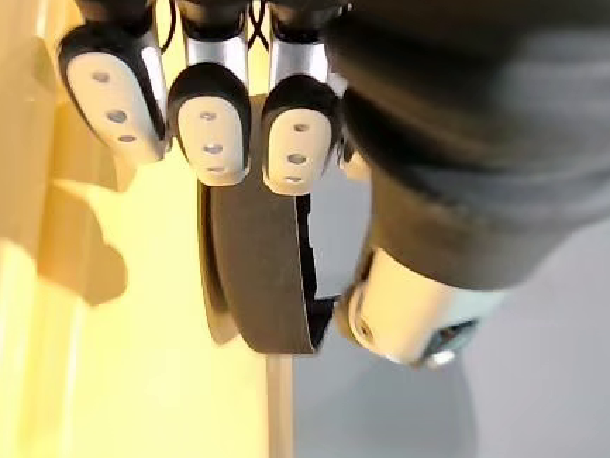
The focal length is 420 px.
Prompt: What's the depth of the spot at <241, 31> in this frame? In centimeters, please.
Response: 11 centimeters.

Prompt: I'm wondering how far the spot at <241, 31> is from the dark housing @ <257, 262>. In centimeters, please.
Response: 11 centimeters.

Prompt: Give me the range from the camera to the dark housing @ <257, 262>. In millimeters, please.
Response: 200 millimeters.

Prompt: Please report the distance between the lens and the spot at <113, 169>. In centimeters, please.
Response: 13 centimeters.

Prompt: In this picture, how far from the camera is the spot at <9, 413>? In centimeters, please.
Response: 8 centimeters.

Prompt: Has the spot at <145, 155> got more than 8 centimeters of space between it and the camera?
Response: Yes.

